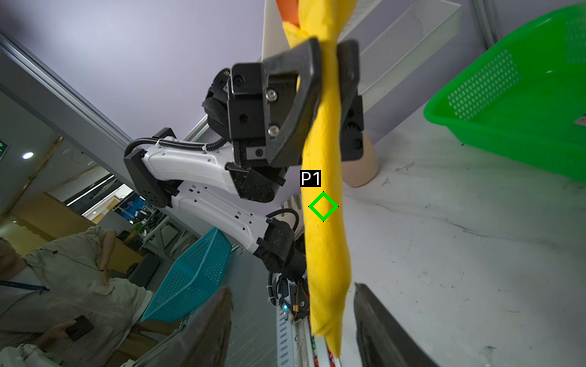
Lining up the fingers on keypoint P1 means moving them 1.6 centimetres to the right and 3.6 centimetres up.
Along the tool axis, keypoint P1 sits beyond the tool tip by 1.3 centimetres.
